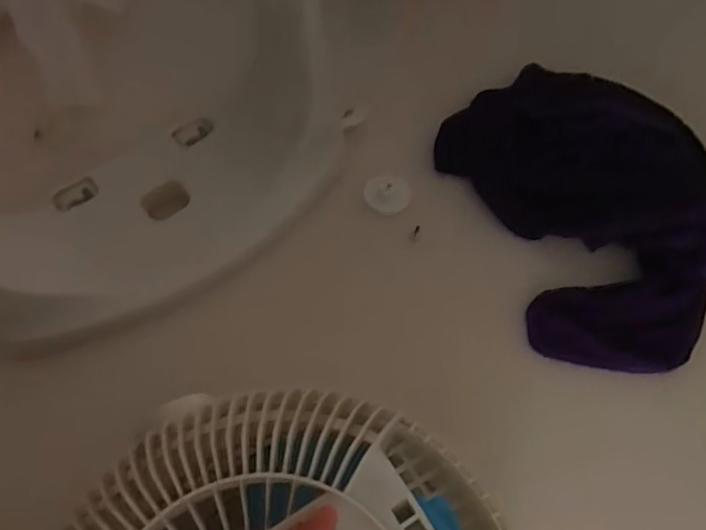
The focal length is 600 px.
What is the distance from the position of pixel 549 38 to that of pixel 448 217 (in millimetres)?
376

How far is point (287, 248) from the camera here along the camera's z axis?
16.80 inches

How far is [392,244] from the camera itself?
0.43 m

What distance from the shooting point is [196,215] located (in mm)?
427

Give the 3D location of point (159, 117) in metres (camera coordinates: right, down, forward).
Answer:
(-0.191, -0.145, 0.589)

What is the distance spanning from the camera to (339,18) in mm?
408

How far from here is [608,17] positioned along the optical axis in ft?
2.28

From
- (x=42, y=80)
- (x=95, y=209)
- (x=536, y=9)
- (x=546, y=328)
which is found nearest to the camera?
(x=546, y=328)

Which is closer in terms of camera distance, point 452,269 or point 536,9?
point 452,269

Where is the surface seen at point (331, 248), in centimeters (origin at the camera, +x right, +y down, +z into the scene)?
(-1.6, -1.2, 43.2)

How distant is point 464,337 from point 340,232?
0.381ft

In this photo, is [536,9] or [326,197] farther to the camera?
[536,9]

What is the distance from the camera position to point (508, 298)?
0.42 meters

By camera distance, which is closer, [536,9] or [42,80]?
[42,80]

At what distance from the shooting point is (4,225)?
0.40 metres

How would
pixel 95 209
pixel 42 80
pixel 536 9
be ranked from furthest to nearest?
pixel 536 9 → pixel 42 80 → pixel 95 209

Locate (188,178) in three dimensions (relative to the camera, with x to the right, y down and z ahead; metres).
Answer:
(-0.121, -0.063, 0.438)

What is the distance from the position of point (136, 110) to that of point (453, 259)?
35.3 cm

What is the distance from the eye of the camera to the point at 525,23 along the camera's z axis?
2.168 ft

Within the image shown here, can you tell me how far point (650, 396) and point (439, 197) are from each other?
7.71 inches

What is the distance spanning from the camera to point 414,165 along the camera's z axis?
47.5 cm

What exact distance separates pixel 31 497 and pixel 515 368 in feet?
1.19

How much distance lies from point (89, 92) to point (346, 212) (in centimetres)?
24.5
